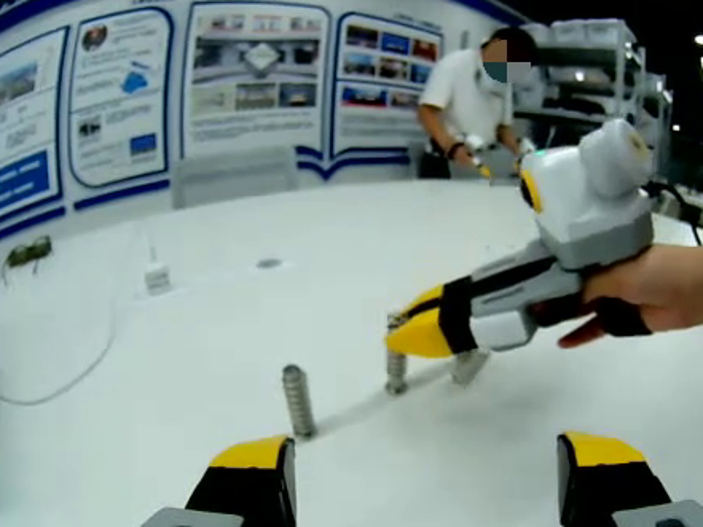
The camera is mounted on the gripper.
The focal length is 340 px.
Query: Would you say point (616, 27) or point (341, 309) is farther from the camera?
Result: point (616, 27)
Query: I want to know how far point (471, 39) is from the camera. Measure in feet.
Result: approximately 8.1 feet
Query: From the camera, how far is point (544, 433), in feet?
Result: approximately 0.6 feet
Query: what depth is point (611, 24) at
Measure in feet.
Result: approximately 4.4 feet
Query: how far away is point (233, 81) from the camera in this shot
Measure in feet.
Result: approximately 6.0 feet
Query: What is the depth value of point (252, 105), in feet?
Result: approximately 6.4 feet
